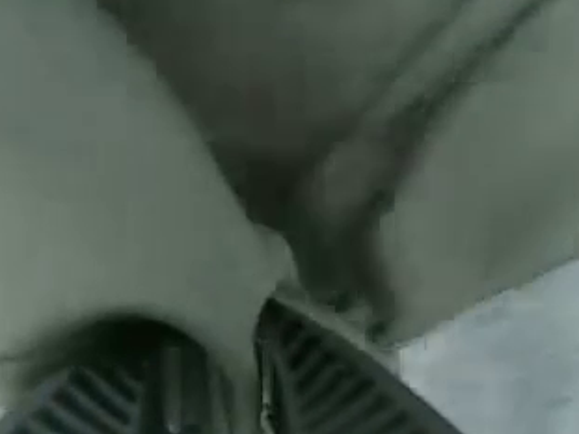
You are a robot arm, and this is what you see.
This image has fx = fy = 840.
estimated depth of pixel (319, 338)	4.6in
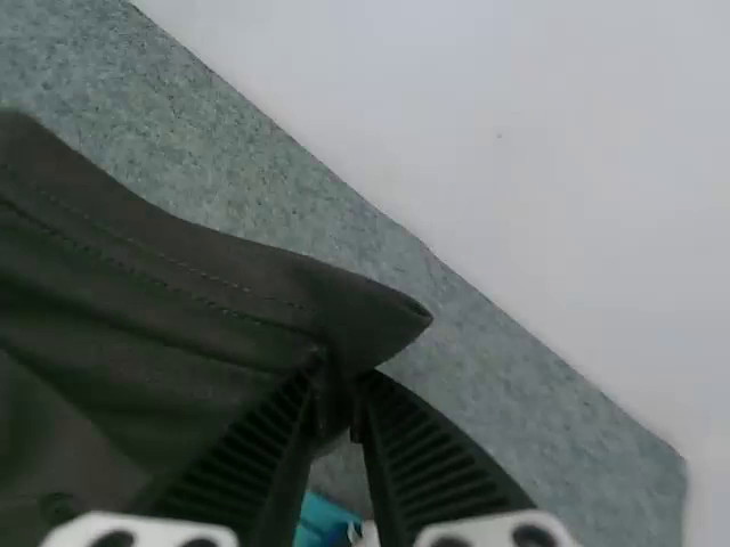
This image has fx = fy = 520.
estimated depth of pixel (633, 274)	16.3in
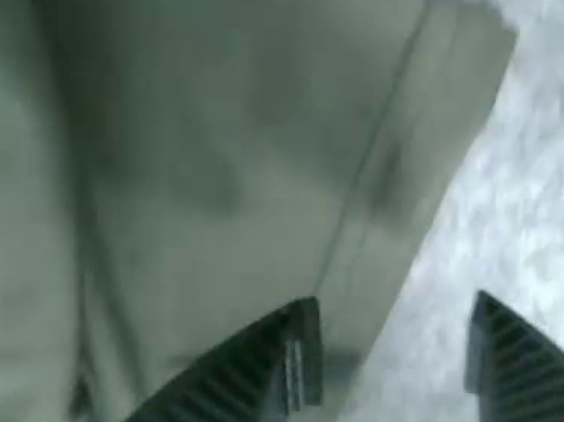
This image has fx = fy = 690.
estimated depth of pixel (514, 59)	4.7in
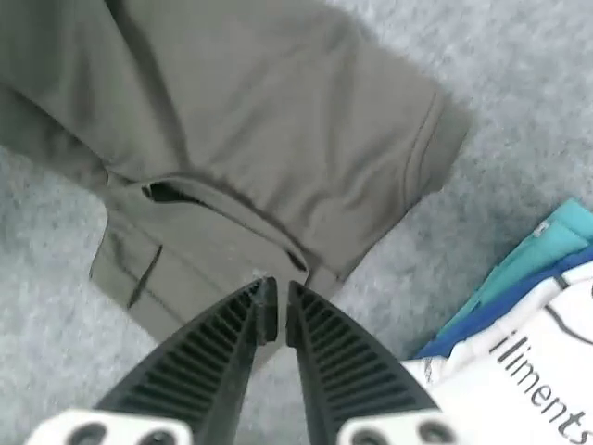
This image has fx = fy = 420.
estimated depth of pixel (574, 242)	9.1in
